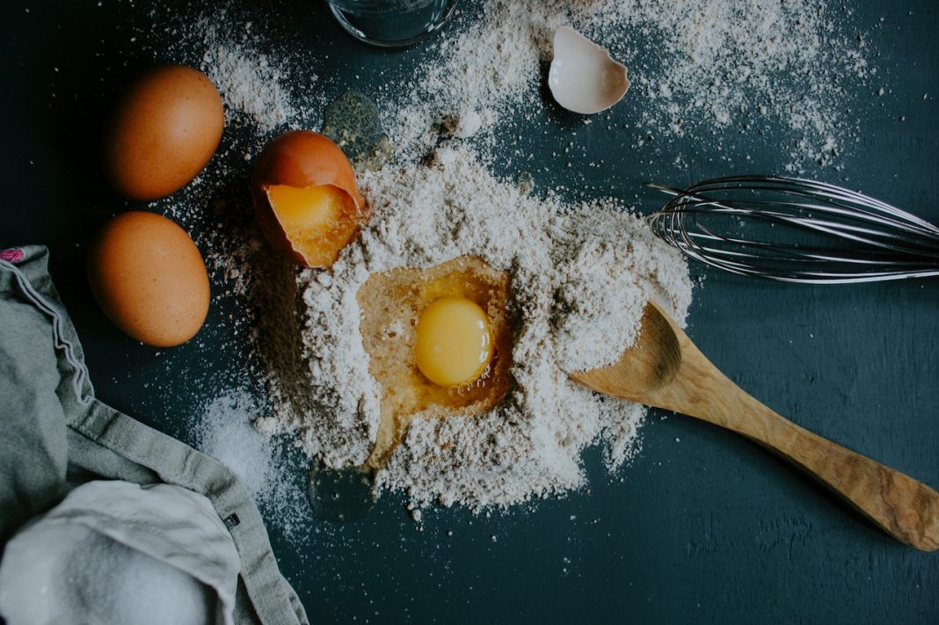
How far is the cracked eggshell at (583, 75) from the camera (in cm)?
53.4
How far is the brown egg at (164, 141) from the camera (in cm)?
50.1
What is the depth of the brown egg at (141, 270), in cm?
50.1
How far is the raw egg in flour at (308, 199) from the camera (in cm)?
51.0
